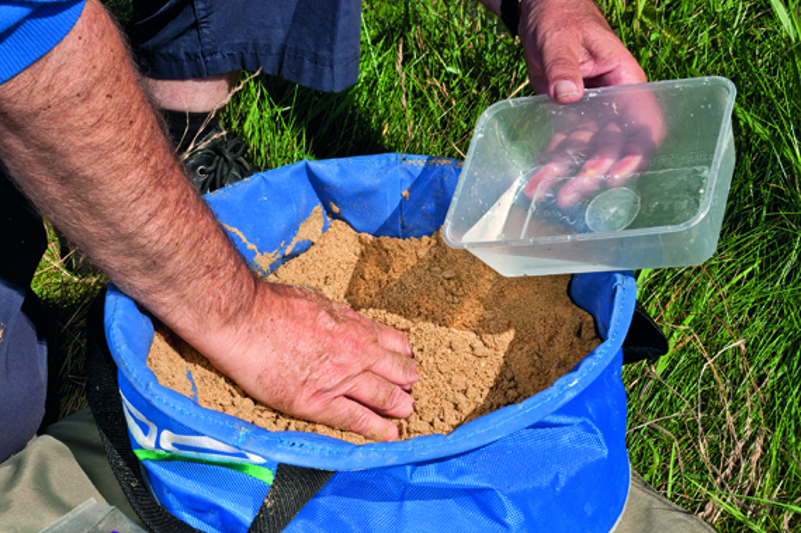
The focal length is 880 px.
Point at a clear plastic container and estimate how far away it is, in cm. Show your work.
Pixel: (597, 179)
Endpoints: (446, 218), (732, 148)
Size in the image = √((732 - 446)² + (218 - 148)²) = 294 px
Physical size ≈ 17.5 cm
Depth = focal length · physical size / size in the image = 880 · 17.5 / 294 = 52.4 cm
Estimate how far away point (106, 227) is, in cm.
40.6
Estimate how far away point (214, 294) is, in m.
0.43
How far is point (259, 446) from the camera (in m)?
0.38
